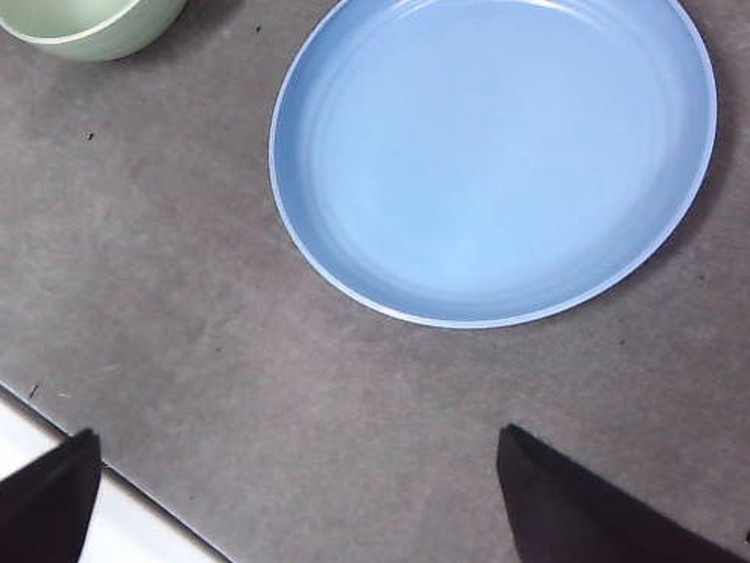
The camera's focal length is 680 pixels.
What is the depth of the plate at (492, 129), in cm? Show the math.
Real size: about 19.9 cm
Edge pixels: (271, 131), (717, 131)
Size in pixels = 717 - 271 = 446 px
Depth = focal length * real size / size in pixels = 680 * 19.9 / 446 = 30.3 cm
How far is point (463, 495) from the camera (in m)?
0.299
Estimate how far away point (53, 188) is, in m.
0.423
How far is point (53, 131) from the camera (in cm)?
43.6
